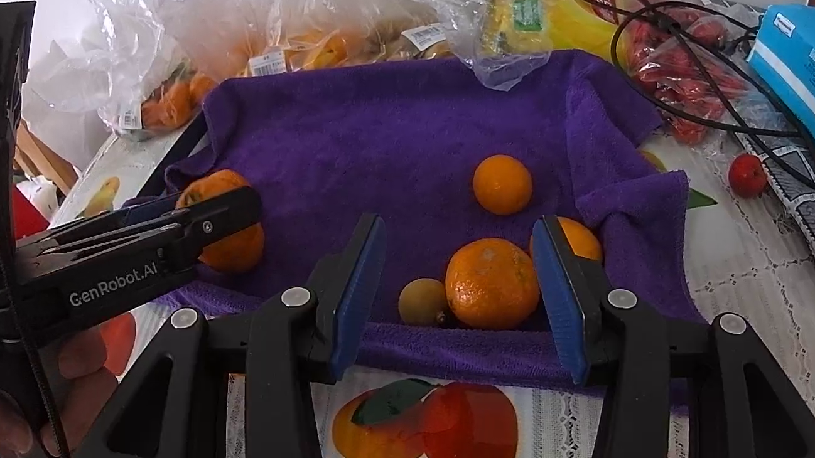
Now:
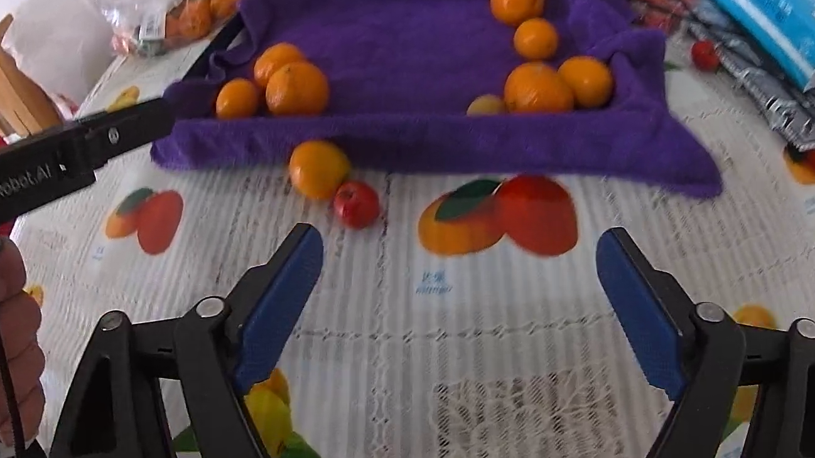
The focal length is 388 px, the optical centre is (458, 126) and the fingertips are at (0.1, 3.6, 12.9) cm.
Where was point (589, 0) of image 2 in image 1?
[592, 114]
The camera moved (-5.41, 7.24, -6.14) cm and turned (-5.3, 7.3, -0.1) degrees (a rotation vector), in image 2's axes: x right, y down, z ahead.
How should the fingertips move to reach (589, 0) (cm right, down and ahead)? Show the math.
Same point in image 1: (592, 114)
Lens distortion: too large to triangulate
Depth by eye ≈ 28.2 cm
Right of the camera ≈ 10.3 cm
Down from the camera ≈ -9.9 cm
From the fingertips = (right, down, depth) - fingertips = (10.3, -9.9, 28.2) - (0.1, 3.6, 12.9) = (10.2, -13.5, 15.3) cm
Would the fingertips close on that exact spot? no
